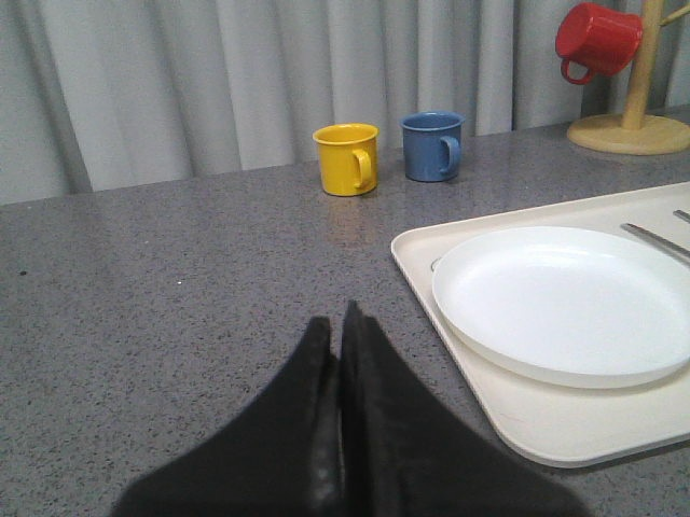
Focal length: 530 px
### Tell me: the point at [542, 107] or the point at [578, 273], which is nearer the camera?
The point at [578, 273]

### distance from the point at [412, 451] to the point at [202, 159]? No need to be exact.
723 mm

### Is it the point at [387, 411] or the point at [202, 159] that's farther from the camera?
The point at [202, 159]

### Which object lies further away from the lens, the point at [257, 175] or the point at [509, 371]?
The point at [257, 175]

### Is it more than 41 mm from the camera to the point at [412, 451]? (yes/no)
Yes

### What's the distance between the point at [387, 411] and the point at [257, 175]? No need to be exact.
671 mm

